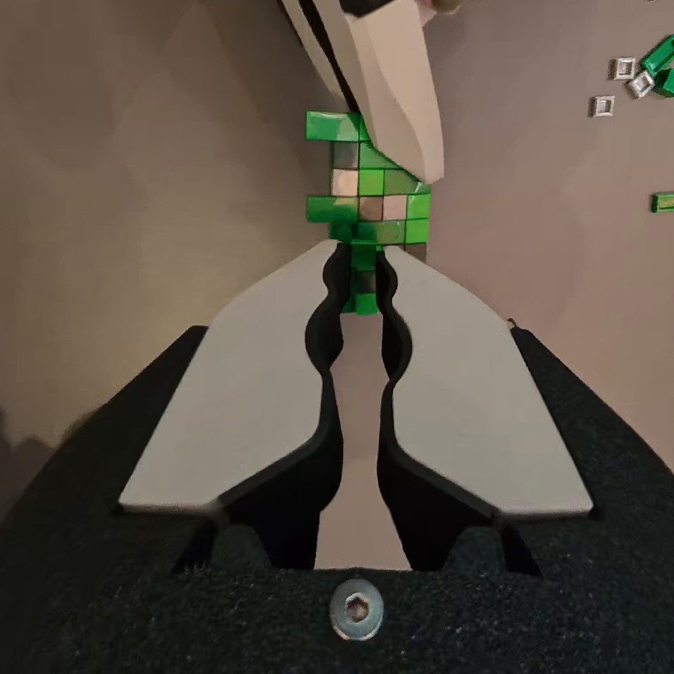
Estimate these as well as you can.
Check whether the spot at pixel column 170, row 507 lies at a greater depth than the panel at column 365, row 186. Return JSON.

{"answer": false}

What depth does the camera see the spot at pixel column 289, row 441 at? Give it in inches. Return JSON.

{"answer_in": 3}

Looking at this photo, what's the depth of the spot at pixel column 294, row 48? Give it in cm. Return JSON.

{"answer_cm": 17}

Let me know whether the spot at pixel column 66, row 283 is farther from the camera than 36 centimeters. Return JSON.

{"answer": false}

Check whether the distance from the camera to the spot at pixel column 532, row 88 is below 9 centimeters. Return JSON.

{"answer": false}

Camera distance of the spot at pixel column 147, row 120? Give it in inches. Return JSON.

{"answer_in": 7}

